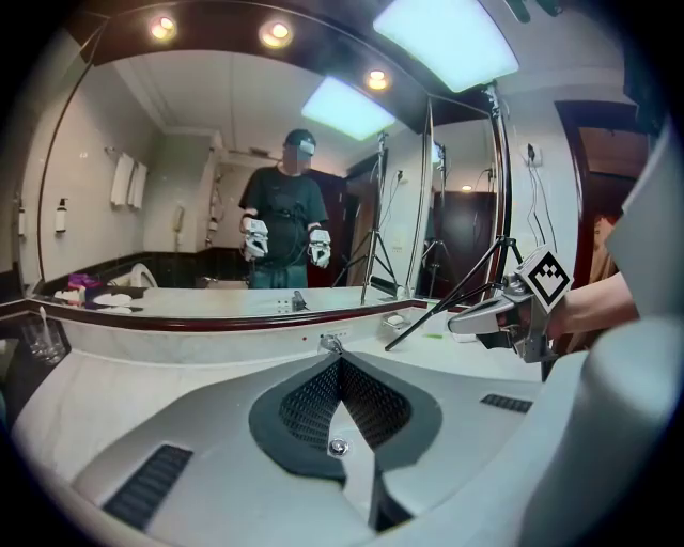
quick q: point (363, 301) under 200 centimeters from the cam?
Yes.

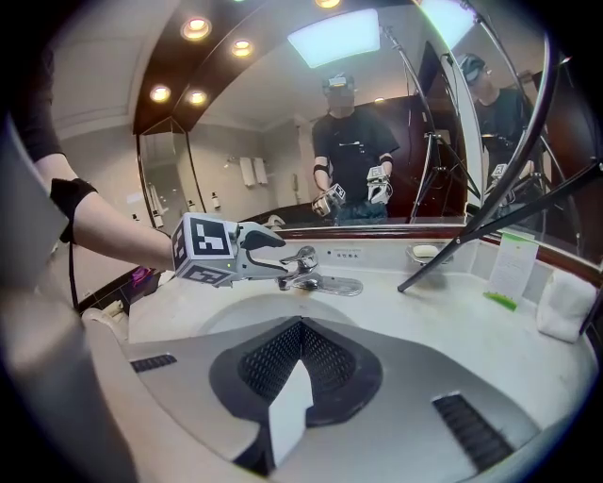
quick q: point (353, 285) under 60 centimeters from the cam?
Yes.

